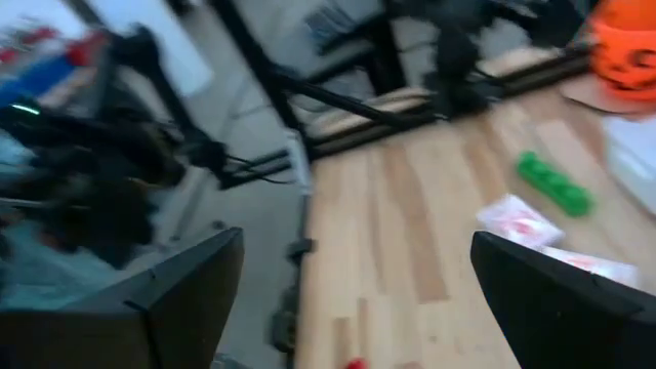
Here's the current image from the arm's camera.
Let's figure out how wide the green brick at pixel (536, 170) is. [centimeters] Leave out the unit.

3.7

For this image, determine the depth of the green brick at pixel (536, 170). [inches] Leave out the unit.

20.0

